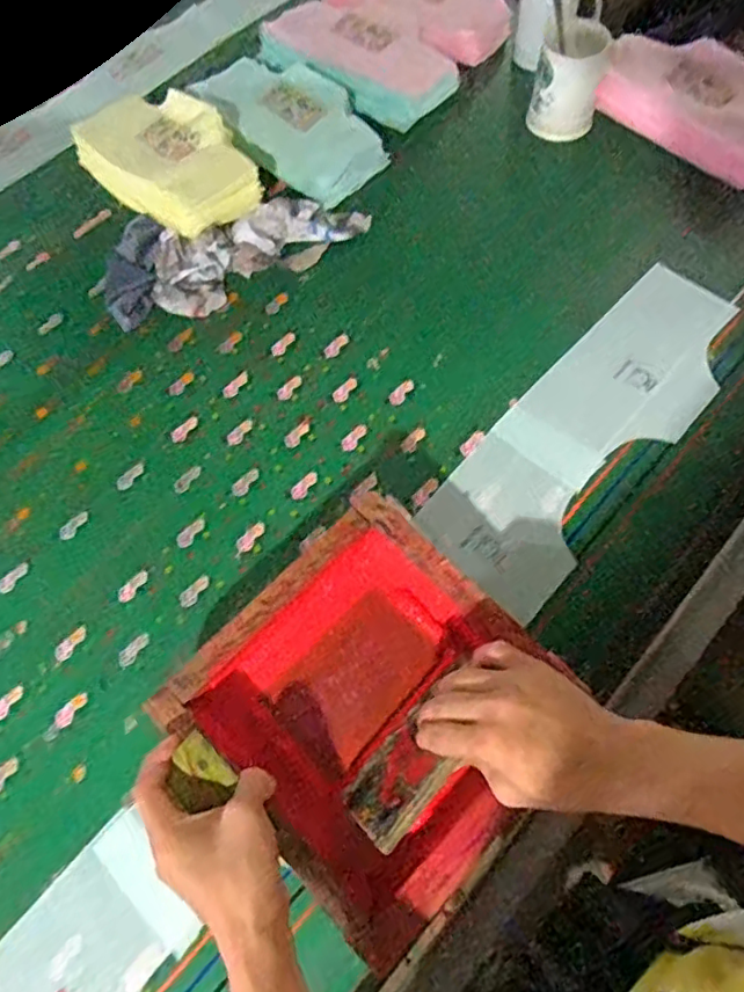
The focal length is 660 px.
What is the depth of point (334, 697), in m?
0.49
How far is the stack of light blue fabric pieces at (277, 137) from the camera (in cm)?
89.9
